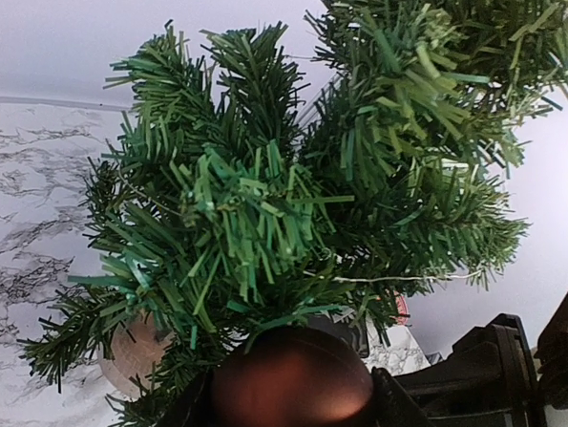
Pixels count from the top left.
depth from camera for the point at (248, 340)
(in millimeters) 80mm.
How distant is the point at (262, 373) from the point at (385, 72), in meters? 0.088m.
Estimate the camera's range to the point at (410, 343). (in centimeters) 63.3cm.
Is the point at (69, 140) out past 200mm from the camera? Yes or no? Yes.
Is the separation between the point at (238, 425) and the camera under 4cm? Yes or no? No.
